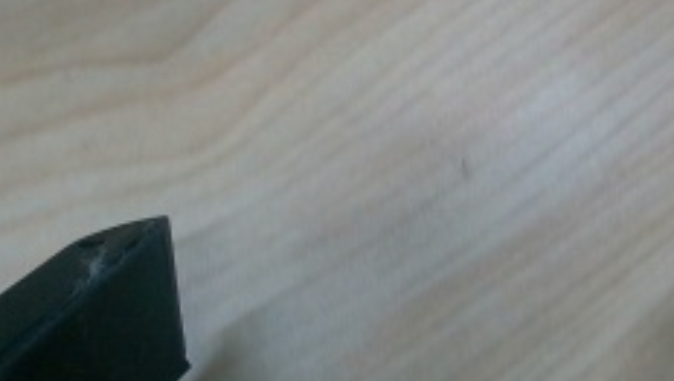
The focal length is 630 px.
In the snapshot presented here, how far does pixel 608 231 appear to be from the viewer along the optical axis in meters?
0.107

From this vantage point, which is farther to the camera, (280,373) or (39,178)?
(39,178)

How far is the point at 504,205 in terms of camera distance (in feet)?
0.366

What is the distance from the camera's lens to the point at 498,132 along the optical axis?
0.392 feet

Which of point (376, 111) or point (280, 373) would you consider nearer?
point (280, 373)

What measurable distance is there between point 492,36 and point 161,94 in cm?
6.9

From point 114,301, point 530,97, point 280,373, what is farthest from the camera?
point 530,97

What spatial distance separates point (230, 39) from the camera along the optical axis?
0.138m

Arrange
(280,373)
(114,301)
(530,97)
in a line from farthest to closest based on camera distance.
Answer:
(530,97) → (280,373) → (114,301)

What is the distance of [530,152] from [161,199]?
6.9 centimetres

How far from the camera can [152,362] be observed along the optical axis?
0.083m

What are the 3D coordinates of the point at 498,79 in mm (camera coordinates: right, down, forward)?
(33, -22, 126)

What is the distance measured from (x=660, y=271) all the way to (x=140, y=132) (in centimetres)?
10.0

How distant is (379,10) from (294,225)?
54mm

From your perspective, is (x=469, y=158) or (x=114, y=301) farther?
(x=469, y=158)

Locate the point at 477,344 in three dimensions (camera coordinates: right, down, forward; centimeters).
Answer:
(2.3, 2.5, 10.0)

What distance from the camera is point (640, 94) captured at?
0.120 metres

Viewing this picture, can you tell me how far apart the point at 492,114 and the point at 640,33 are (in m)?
0.039

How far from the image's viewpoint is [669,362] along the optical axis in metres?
0.094

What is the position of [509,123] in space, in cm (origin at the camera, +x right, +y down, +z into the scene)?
(3.4, -1.3, 12.0)

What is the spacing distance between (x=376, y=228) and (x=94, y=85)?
0.066 m

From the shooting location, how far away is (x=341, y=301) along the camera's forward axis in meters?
0.107

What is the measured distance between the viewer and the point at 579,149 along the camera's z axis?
116 mm
